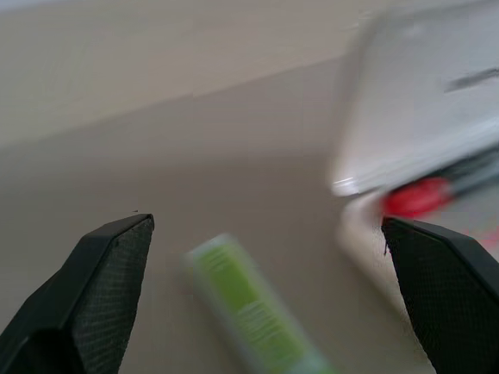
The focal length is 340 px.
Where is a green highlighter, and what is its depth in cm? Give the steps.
Pixel: (271, 359)
Opposite edges: (239, 352), (289, 315)
Span in pixels = sqrt((289 - 239)^2 + (352 - 315)^2) = 62 px
Real span: about 2.4 cm
Distance from the camera = focal length * real span / span in pixels = 340 * 2.4 / 62 = 13.2 cm
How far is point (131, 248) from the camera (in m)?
0.083
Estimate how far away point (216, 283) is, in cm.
13.9
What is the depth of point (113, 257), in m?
0.071
